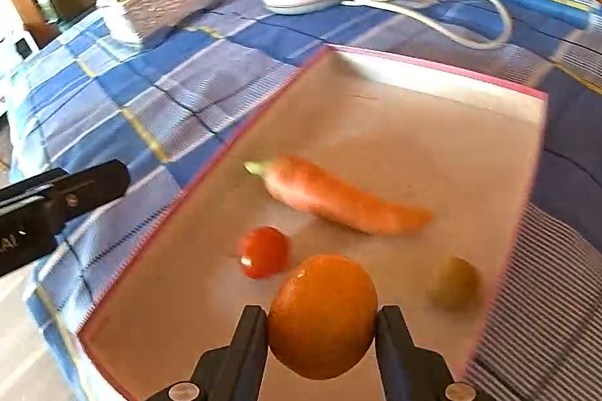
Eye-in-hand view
In camera coordinates, the orange at [323, 311] has a depth of 11.0 centimeters.
The estimated width of the orange at [323, 311] is 3.2 centimeters.
Between the pink-rimmed tray and the blue checked bedspread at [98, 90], the one more in the foreground is the pink-rimmed tray.
